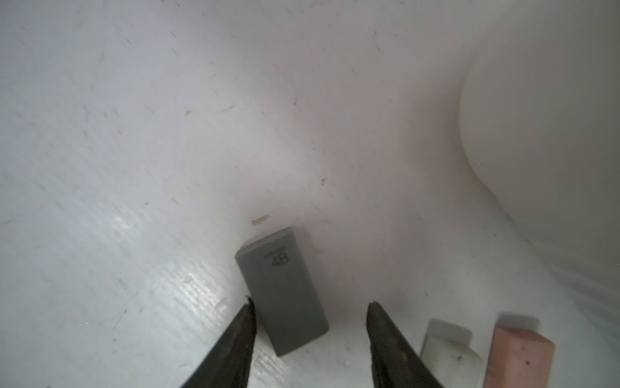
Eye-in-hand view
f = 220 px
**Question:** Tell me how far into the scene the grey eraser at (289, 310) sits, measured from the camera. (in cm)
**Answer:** 8.9 cm

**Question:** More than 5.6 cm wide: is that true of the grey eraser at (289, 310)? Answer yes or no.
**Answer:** no

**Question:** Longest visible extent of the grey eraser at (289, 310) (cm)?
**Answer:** 4.5 cm

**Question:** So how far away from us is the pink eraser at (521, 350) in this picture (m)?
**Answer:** 0.104 m

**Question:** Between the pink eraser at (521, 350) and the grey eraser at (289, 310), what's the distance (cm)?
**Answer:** 11.4 cm

